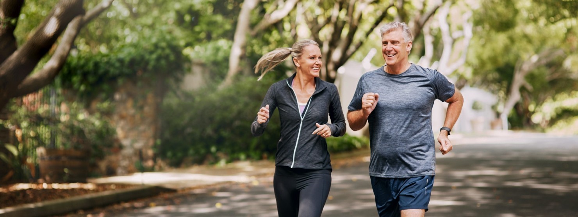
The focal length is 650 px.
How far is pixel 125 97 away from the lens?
1573 cm

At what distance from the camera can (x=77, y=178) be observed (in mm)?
11891

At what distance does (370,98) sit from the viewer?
4.17 m

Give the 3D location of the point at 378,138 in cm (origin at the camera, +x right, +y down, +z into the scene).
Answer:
(60, 20, 442)

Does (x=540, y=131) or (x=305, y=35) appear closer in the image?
(x=305, y=35)

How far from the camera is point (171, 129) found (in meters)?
16.8

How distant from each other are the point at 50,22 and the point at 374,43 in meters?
29.9

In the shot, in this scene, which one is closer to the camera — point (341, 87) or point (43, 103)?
point (43, 103)

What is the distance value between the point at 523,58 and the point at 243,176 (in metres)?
35.3

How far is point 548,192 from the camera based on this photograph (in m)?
10.3

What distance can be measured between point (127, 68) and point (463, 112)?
37.2 meters

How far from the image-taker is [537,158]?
1748 centimetres

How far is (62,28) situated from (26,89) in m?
1.44

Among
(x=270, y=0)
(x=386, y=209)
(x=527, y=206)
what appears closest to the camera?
(x=386, y=209)

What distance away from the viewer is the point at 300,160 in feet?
15.0

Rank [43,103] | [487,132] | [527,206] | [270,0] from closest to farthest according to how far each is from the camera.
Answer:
[527,206] → [43,103] → [270,0] → [487,132]

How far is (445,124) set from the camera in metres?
4.57

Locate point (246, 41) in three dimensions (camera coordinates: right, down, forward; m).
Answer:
(-1.30, -2.04, 19.95)

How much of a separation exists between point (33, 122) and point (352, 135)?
52.7 feet

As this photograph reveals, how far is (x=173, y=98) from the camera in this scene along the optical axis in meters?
17.3

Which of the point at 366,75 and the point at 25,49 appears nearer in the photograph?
the point at 366,75

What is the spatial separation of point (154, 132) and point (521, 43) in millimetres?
23327

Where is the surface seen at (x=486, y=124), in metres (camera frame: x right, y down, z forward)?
(17.76, 1.44, 58.84)
